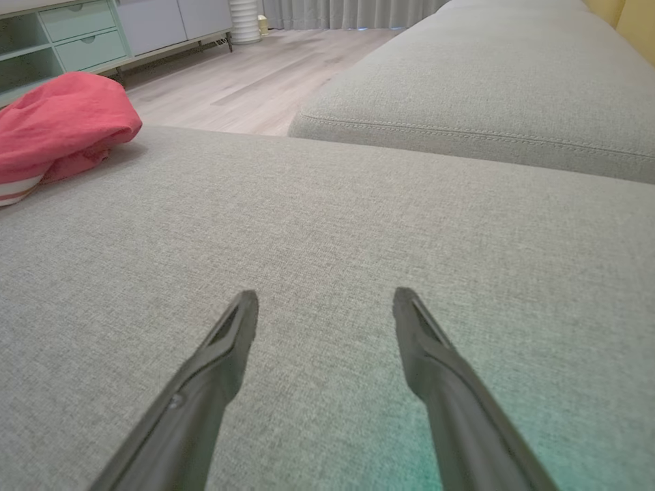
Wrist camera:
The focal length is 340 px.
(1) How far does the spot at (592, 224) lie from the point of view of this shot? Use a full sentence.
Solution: The spot at (592, 224) lies at roughly 18.7 cm from the camera.
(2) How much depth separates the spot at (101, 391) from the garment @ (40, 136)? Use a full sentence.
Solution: The range offset of the garment @ (40, 136) beyond the spot at (101, 391) is 14.6 cm.
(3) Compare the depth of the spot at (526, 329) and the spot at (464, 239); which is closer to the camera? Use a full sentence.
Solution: Depth-wise, of the spot at (526, 329) and the spot at (464, 239), the nearer is the spot at (526, 329).
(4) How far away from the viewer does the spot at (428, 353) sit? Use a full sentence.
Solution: The spot at (428, 353) has a depth from the camera of 8.0 cm.
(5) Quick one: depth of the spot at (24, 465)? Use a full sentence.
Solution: The estimated depth of the spot at (24, 465) from the camera is 10.5 cm.
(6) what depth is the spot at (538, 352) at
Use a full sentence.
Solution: In this image, the depth of the spot at (538, 352) is roughly 12.1 cm.
